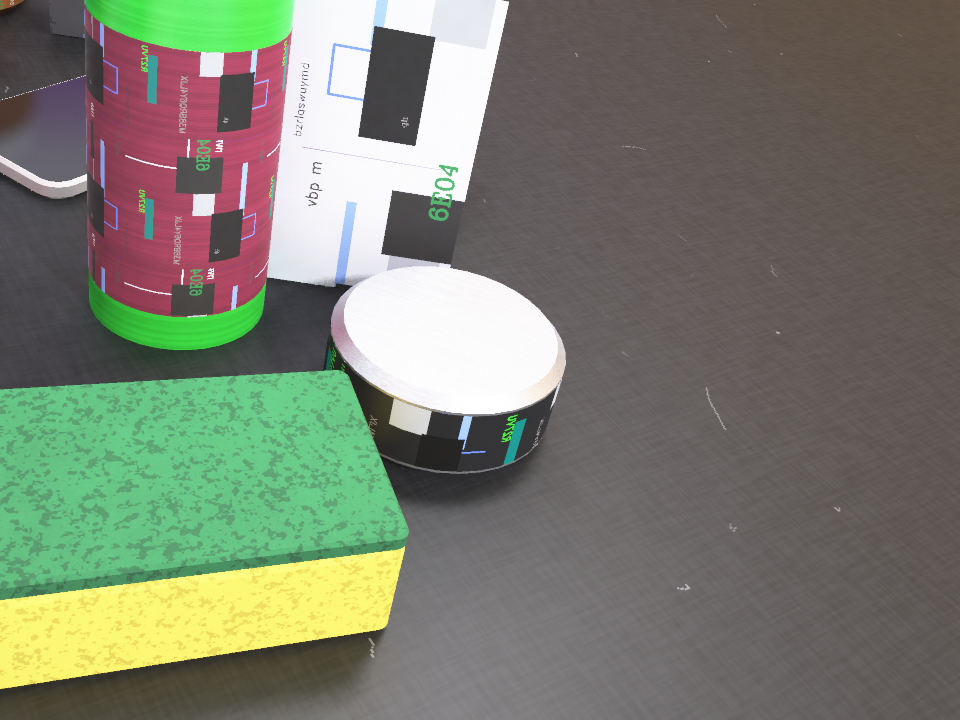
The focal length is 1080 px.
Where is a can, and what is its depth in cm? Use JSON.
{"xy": [447, 367], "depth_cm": 36.1}
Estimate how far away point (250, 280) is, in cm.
39.6
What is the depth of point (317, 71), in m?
0.390
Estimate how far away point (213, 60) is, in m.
0.331
